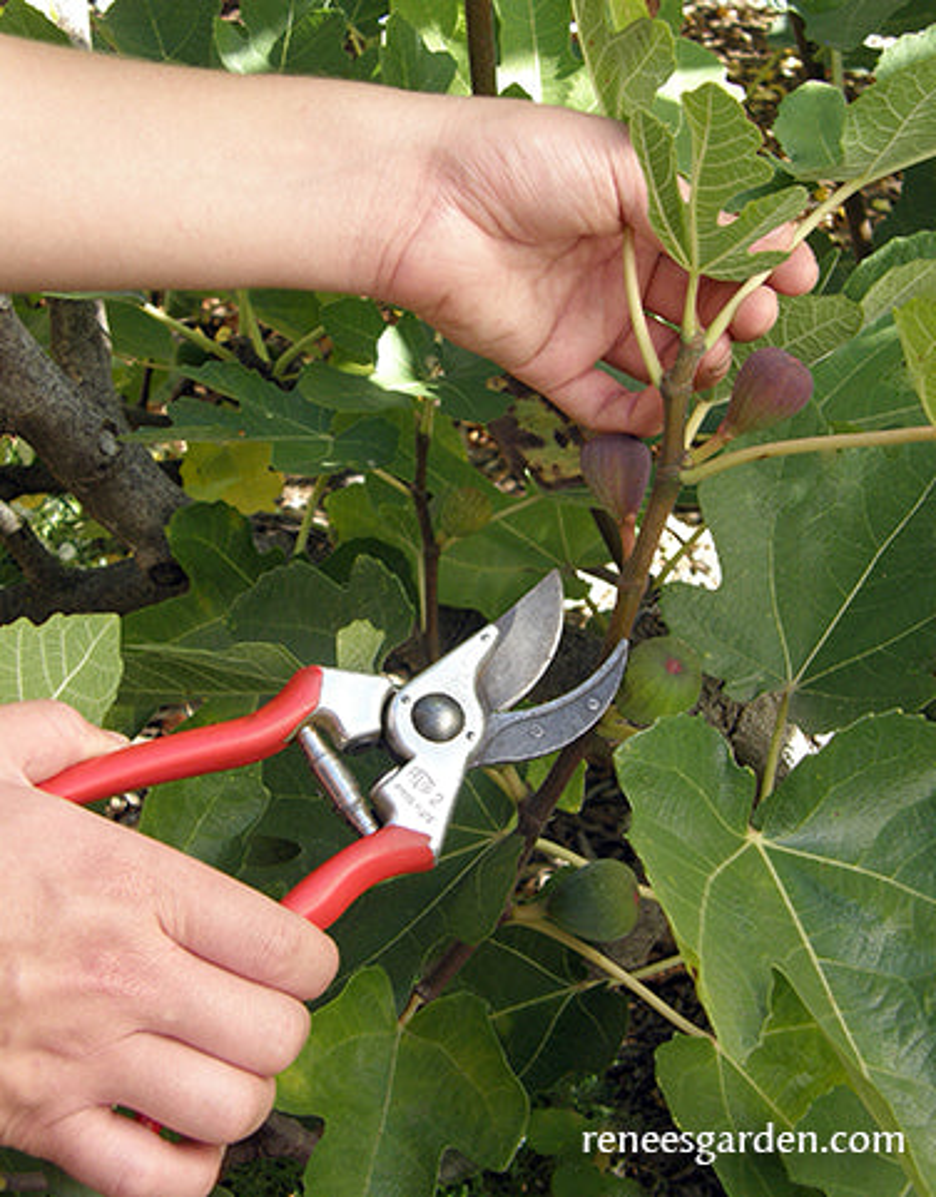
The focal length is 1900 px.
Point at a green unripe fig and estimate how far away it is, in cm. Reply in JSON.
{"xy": [593, 899], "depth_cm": 67.8}
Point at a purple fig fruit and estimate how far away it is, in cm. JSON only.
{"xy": [765, 391], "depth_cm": 58.8}
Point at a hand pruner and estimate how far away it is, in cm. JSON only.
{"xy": [392, 722], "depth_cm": 63.2}
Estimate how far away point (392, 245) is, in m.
0.647
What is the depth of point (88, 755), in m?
0.591
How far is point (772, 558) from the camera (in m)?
0.680
